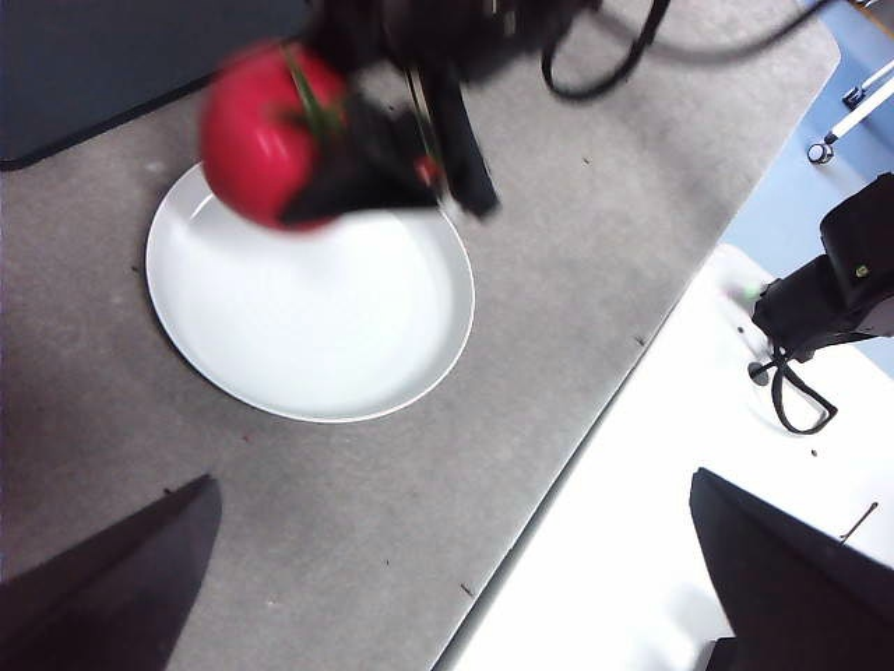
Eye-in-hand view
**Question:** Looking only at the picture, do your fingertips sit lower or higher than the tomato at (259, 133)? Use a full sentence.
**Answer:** In the picture, the fingertips appear lower than the tomato at (259, 133).

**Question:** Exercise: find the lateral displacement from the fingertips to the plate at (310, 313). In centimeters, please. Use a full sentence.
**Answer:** The left/right gap between the gripper fingers and the plate at (310, 313) measures 8.6 cm left.

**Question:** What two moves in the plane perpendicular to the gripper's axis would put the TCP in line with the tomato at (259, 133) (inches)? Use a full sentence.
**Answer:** To center the tomato at (259, 133) on the tool axis, the gripper moves 3.2 in left and 2.3 in up.

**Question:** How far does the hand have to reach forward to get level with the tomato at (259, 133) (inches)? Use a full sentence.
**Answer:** The tomato at (259, 133) lies ahead of the gripper tips, along the gripper axis, by 6.6 in.

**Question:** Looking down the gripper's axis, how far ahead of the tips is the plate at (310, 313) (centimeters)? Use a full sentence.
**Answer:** The plate at (310, 313) lies ahead of the gripper tips, along the gripper axis, by 24.5 cm.

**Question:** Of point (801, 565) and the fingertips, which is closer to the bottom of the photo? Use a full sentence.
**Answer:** Point (801, 565) is nearer the bottom of the photo than the fingertips.

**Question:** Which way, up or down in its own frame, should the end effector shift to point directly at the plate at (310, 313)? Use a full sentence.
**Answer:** For pointing at the plate at (310, 313), the required vertical shift in the tool frame is down.

